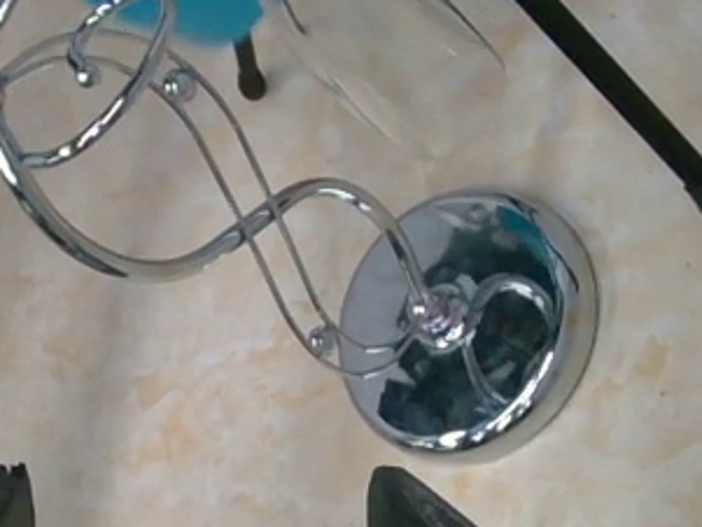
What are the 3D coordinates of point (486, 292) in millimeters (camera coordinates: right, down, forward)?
(67, 16, 527)

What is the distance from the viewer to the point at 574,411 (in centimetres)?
49.9

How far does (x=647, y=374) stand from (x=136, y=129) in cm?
46.0

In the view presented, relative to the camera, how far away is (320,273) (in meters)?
0.63

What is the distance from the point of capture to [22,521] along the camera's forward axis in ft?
0.43

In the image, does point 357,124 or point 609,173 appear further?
point 357,124

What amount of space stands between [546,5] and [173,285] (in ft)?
1.17

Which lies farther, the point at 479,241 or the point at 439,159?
the point at 439,159

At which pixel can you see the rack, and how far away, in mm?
(164,220), 736 mm

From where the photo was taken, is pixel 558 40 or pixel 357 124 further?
pixel 357 124

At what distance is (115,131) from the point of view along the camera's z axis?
2.651 feet

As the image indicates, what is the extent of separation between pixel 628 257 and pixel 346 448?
18.5 centimetres

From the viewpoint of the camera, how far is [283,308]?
627mm

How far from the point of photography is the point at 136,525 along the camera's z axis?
662 mm

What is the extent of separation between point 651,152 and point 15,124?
611 mm

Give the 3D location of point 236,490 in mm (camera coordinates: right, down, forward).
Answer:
(-72, 142, 616)

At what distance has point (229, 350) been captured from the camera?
65.6 cm

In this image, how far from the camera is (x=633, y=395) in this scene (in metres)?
0.48
